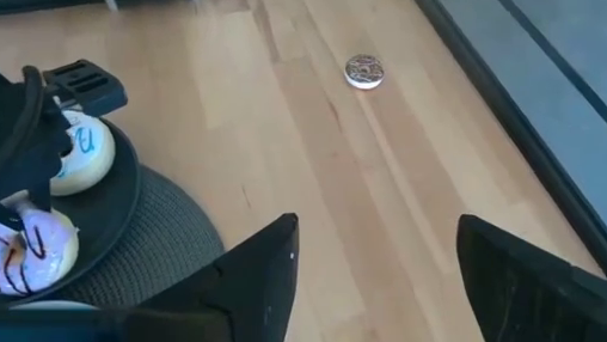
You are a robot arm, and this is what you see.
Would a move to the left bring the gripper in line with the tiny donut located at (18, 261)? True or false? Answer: True.
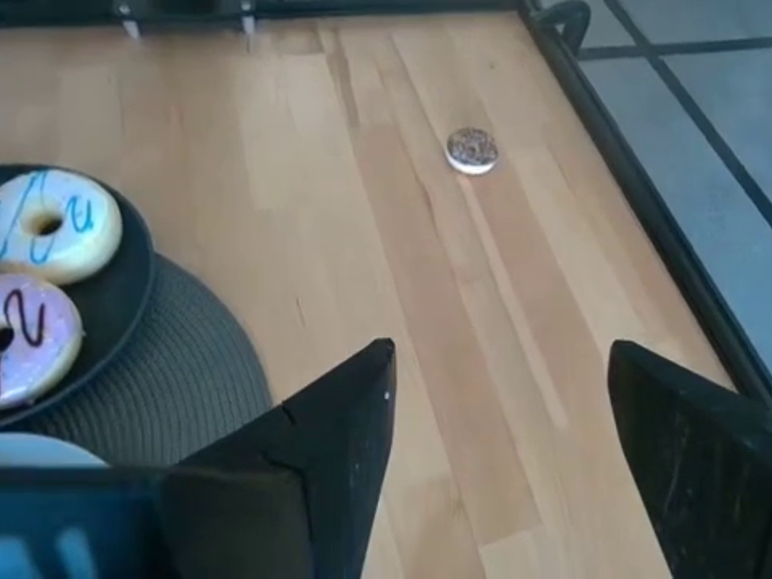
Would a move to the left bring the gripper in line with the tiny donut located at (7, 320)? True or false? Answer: True.
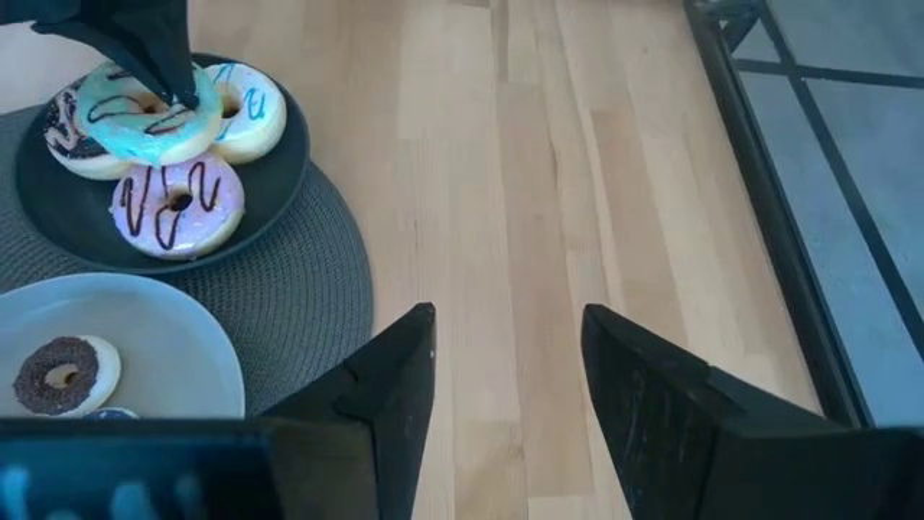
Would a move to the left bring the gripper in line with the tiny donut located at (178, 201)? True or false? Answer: True.
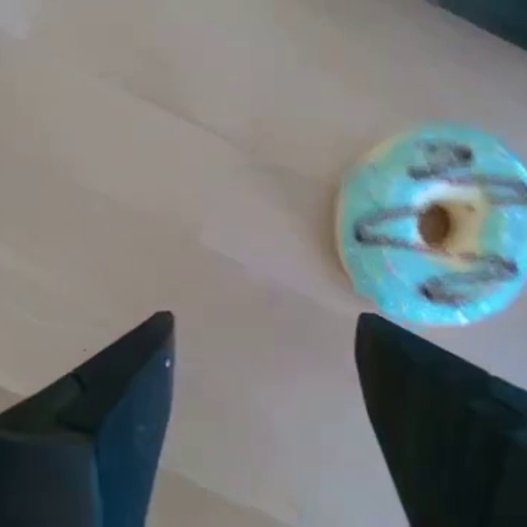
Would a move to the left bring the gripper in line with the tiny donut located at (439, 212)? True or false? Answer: False.
